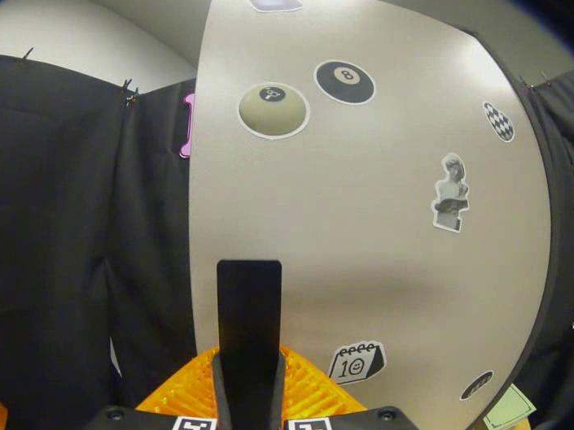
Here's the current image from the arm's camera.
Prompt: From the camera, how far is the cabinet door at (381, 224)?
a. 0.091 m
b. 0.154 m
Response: b

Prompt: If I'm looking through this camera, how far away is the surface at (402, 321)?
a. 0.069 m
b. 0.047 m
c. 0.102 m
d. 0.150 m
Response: d

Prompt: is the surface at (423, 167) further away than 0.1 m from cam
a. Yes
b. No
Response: a

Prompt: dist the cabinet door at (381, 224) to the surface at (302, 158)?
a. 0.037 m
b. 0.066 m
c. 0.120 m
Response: b

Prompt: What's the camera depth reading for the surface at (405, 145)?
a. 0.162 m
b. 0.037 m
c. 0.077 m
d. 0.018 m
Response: a

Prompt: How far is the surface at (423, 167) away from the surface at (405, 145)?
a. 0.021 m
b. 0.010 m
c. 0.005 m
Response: a

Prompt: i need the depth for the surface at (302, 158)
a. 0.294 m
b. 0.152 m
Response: b

